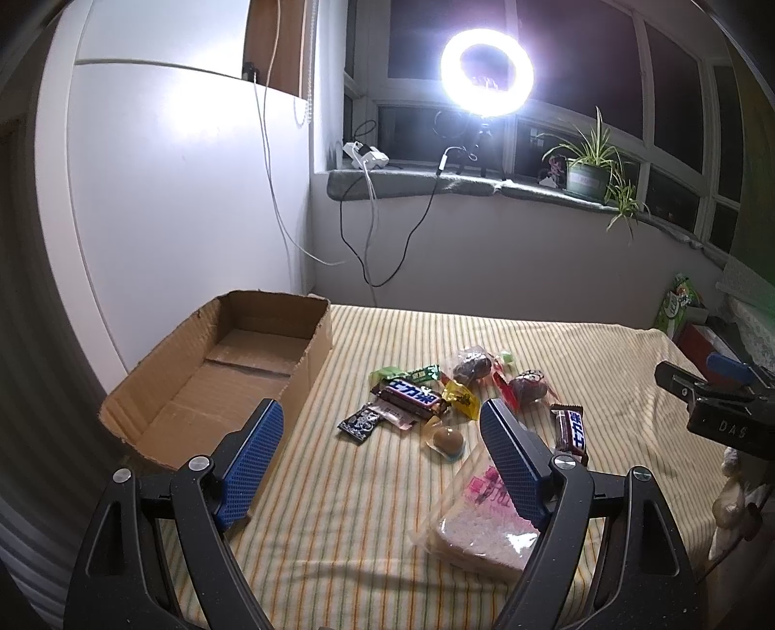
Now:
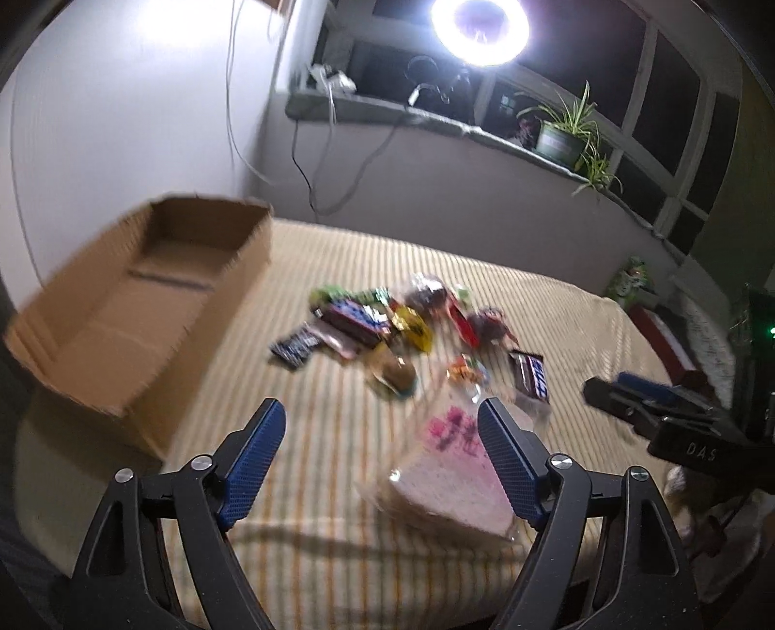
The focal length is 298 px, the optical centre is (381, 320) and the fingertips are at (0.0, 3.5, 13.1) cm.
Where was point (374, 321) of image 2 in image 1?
[426, 398]
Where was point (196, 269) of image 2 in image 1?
[266, 357]
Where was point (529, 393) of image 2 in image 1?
[567, 445]
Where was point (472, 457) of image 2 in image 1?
[505, 508]
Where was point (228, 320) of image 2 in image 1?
[302, 403]
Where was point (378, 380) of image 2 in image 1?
[430, 447]
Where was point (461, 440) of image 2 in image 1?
[497, 493]
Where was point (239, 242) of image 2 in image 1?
[303, 330]
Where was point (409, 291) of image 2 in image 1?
[456, 366]
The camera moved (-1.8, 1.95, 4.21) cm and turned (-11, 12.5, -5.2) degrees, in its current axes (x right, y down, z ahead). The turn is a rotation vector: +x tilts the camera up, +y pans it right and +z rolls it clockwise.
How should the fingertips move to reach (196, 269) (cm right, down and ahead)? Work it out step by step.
Match in image 1: (266, 357)
Lens distortion: too large to triangulate
Depth by eye ≈ 26.8 cm
Right of the camera ≈ -19.6 cm
Down from the camera ≈ -5.4 cm
Offset = (right, down, depth) - fingertips = (-19.6, -5.4, 26.8) - (0.0, 3.5, 13.1) = (-19.6, -8.9, 13.7) cm
Between the fingers? no
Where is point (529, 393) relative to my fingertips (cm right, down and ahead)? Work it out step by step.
Match in image 1: (567, 445)
Lens distortion: too large to triangulate
Depth by eye ≈ 23.1 cm
Right of the camera ≈ 12.9 cm
Down from the camera ≈ 6.3 cm
Offset = (right, down, depth) - fingertips = (12.9, 6.3, 23.1) - (0.0, 3.5, 13.1) = (12.9, 2.8, 10.0) cm
Between the fingers? no
